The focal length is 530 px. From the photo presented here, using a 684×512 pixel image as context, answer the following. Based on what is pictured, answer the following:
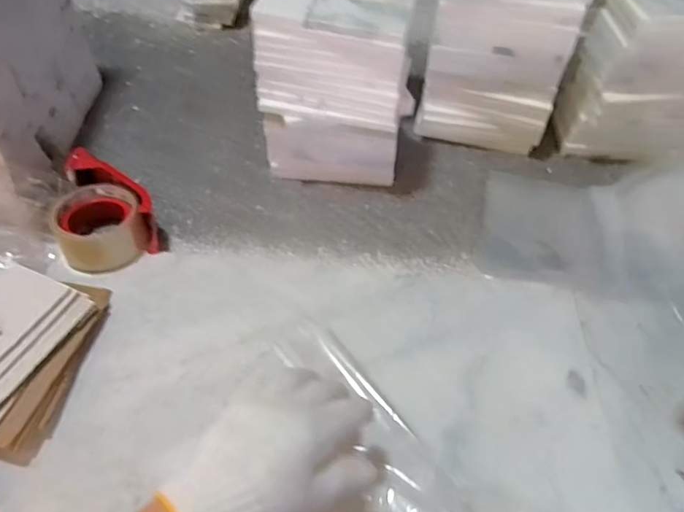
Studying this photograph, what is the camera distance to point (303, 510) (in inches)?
12.20

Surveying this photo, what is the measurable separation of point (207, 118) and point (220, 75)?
90 mm

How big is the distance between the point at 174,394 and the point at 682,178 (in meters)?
0.651

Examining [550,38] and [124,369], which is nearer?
[124,369]

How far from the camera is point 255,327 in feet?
1.691

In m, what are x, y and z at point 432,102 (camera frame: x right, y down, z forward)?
(0.116, -0.197, 0.690)

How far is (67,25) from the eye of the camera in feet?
2.096

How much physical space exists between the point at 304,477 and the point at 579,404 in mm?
302

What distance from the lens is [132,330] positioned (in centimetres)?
50.1

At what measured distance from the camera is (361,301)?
1.777ft

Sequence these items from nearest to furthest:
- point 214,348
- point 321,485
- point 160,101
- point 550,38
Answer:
point 321,485 → point 214,348 → point 550,38 → point 160,101

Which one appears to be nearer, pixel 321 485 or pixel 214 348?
pixel 321 485

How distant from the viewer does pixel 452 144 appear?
0.731m

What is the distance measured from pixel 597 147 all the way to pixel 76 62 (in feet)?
2.231

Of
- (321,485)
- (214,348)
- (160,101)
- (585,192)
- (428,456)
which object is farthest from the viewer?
(160,101)

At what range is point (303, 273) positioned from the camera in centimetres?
56.7

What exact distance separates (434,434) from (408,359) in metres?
0.073

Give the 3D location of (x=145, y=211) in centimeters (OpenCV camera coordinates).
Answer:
(-20.2, -4.6, 53.7)

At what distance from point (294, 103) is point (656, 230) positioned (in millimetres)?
437

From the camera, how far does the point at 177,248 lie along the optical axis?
0.575 metres

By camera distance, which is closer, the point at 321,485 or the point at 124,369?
the point at 321,485

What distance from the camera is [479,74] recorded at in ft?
2.109

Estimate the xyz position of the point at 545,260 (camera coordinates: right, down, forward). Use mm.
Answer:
(227, 5, 602)
